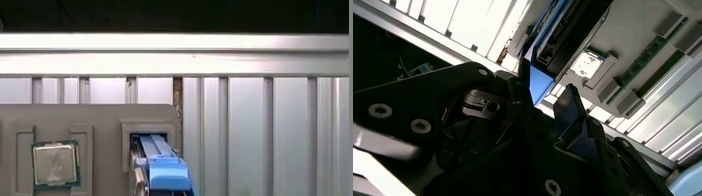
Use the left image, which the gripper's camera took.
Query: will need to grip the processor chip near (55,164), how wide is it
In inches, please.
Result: Close to 1.4 in.
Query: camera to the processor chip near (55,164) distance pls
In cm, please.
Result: Its depth is about 28.7 cm.
